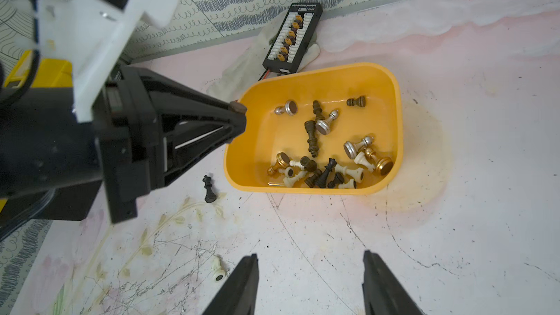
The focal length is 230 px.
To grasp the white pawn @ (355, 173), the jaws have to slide right.
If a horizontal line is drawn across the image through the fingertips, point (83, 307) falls below it.
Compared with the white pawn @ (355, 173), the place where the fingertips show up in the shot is lower.
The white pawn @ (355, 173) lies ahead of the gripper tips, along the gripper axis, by 19.1 centimetres.
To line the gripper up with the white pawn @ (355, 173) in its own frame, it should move 6.2 centimetres right and 9.1 centimetres down.
